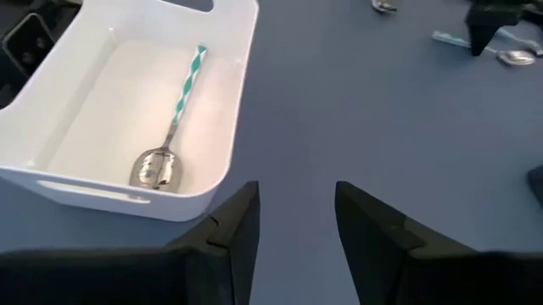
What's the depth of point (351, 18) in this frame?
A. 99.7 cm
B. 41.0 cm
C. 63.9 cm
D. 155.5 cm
B. 41.0 cm
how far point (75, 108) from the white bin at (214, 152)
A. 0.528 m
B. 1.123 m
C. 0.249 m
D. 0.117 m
D. 0.117 m
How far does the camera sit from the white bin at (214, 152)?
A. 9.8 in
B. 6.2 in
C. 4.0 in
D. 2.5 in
A. 9.8 in
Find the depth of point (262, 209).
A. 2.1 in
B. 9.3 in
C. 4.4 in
B. 9.3 in
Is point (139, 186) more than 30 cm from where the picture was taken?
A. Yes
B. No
B. No
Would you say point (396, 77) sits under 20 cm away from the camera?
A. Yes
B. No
B. No
